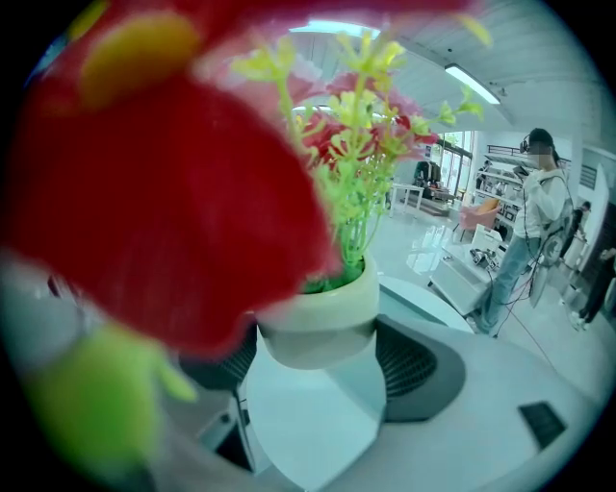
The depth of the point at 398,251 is 1.87 metres.
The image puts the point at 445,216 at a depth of 3.30 metres.
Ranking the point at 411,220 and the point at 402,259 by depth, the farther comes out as the point at 411,220.
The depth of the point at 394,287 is 0.37 metres.
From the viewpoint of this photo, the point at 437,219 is 3.07 metres away.
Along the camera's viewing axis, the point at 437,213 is 3.34 metres out.
